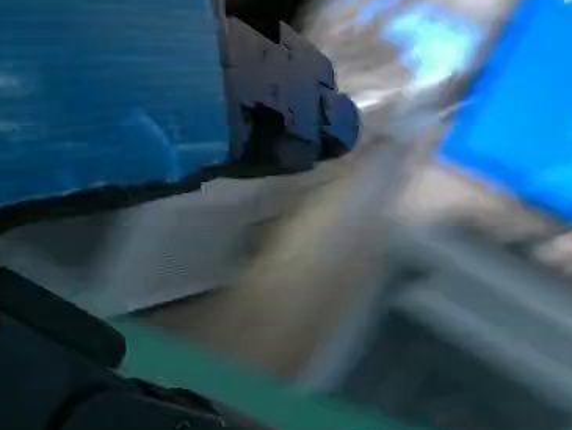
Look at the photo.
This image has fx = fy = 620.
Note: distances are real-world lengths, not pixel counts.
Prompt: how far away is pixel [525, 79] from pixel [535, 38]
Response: 7 cm

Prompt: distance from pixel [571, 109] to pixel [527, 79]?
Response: 10 cm

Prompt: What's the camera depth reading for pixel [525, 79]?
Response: 123 cm

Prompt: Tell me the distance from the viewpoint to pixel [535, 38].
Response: 122 cm

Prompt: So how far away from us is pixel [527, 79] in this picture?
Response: 123 cm

